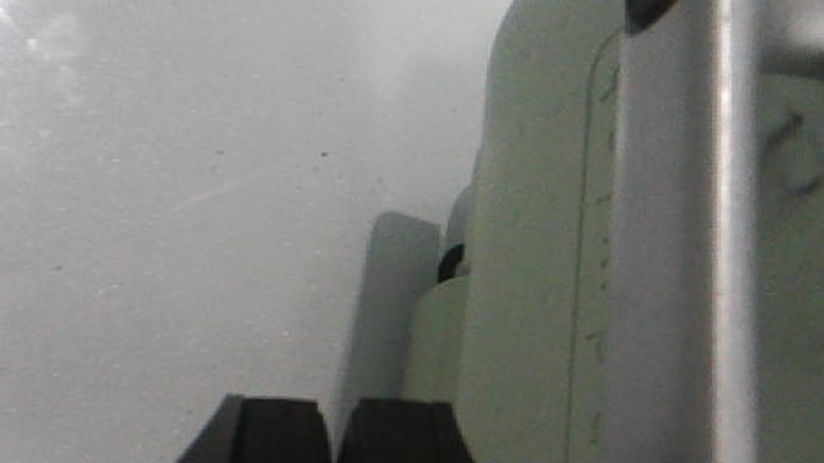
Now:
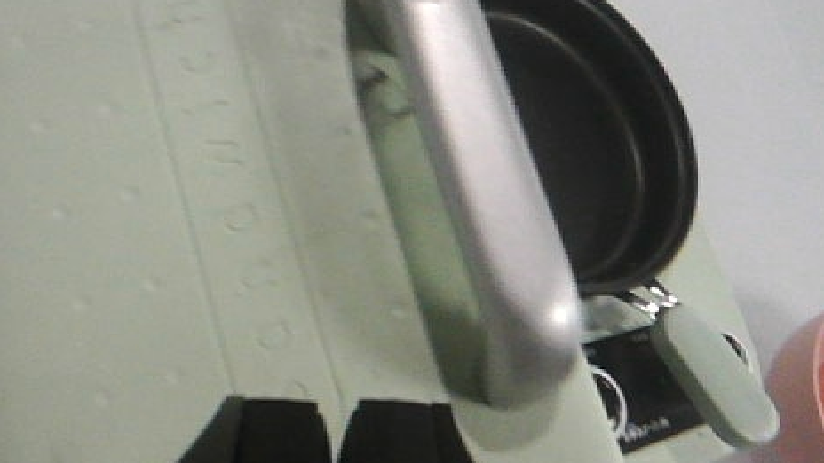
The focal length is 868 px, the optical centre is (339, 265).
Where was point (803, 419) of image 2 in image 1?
out of view
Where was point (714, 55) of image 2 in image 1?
out of view
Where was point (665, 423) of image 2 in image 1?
out of view
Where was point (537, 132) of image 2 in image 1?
out of view
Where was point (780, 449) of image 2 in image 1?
out of view
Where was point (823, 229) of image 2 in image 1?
out of view
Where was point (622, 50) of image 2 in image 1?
out of view
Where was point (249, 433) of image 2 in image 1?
on the gripper
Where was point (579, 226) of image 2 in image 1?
out of view
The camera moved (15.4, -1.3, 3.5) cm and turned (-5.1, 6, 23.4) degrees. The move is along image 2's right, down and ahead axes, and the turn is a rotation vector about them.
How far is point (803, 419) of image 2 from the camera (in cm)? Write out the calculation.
Match in image 1: out of view, so can't triangulate
Depth by eye ≈ 44.7 cm
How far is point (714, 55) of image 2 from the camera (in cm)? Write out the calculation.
Match in image 1: out of view, so can't triangulate
Depth by eye ≈ 61.0 cm
